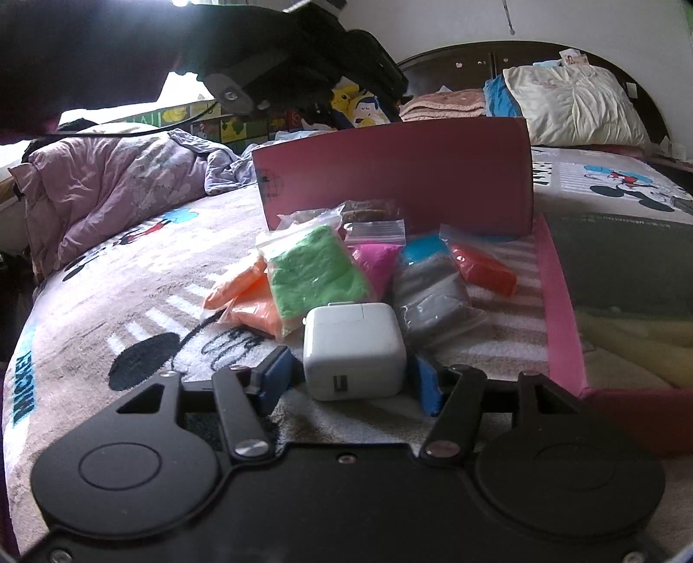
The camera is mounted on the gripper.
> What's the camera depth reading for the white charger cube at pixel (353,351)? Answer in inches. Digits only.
5.1
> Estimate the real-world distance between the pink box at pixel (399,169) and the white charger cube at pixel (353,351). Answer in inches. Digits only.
7.7
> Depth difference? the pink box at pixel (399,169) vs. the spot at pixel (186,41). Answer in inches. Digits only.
4.4
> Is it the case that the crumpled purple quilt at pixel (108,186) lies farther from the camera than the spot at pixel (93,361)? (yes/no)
yes
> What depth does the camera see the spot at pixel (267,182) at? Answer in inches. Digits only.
13.1
